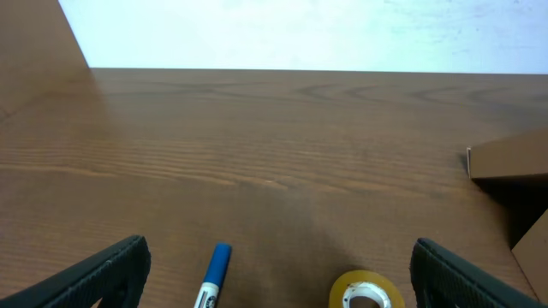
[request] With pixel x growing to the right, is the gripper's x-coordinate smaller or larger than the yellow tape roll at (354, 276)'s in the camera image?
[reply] smaller
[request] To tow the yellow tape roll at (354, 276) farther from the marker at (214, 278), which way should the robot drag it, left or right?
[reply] right
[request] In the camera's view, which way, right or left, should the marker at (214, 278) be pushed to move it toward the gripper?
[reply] right
